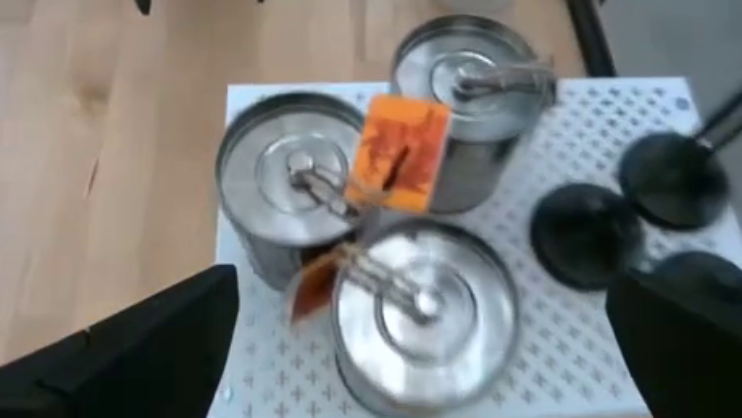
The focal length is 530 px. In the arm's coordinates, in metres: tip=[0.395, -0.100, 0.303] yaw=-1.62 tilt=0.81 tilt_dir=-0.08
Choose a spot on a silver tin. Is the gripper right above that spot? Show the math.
Silver tin: pixel (423, 357)
Spot straight below the gripper: (398, 365)
Error right in the image ~ 0.010 m
Error up in the image ~ 0.003 m
Image right, in the arm's axes = (cos(yaw), sin(yaw)) = (cos(-1.62), sin(-1.62)) = (-0.049, -0.999)
Image up, in the arm's axes = (-sin(yaw), cos(yaw)) = (0.999, -0.049)
Move = error right * image right + error up * image up = 0.010 * (-0.049, -0.999) + 0.003 * (0.999, -0.049) = (0.003, -0.010) m
New position = tip + move = (0.395, -0.100) + (0.003, -0.010) = (0.398, -0.110) m
Distance to move = sqrt(0.003**2 + (-0.010)**2) = 0.010 m
Lined up (within 0.02 m)? 0.010 < 0.02, so yes
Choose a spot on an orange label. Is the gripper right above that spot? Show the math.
Orange label: pixel (399, 157)
Spot straight below the gripper: (398, 365)
Error right in the image ~ 0.000 m
Error up in the image ~ 0.081 m
Image right, in the arm's axes = (cos(yaw), sin(yaw)) = (cos(-1.62), sin(-1.62)) = (-0.049, -0.999)
Image up, in the arm's axes = (-sin(yaw), cos(yaw)) = (0.999, -0.049)
Move = error right * image right + error up * image up = 0.000 * (-0.049, -0.999) + 0.081 * (0.999, -0.049) = (0.081, -0.004) m
New position = tip + move = (0.395, -0.100) + (0.081, -0.004) = (0.476, -0.104) m
Distance to move = sqrt(0.081**2 + (-0.004)**2) = 0.081 m
Lined up (within 0.02 m)? 0.081 >= 0.02, so no
